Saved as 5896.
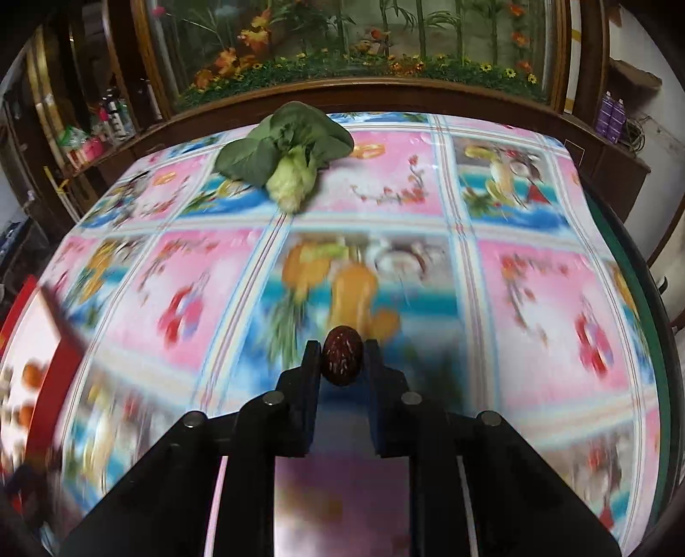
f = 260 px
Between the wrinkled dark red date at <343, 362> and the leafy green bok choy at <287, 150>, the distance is 6.7 inches.
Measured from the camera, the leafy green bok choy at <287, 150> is 7.5 inches away.
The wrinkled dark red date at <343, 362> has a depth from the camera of 4.2 inches.
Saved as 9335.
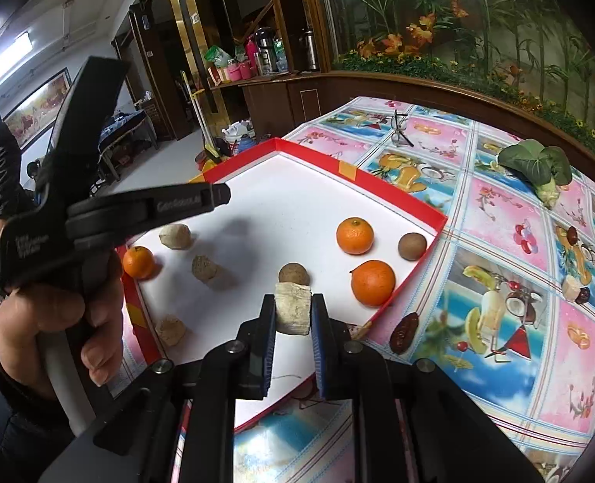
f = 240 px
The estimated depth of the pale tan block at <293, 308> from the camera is 4.4 inches.
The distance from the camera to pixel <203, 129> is 68.4 inches.
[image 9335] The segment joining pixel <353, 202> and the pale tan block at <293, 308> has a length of 6.2 inches.
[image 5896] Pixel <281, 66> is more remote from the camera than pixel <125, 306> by 23.9 inches.
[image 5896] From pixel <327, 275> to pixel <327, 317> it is 1.2 inches.
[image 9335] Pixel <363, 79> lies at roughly 38.3 inches from the camera.
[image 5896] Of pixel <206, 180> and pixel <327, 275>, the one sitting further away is pixel <206, 180>.
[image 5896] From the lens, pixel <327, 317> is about 5.7 inches away.
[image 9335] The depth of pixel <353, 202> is 9.4 inches.
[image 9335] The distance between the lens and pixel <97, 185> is 96.4 inches.
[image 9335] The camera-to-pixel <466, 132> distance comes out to 12.4 inches.
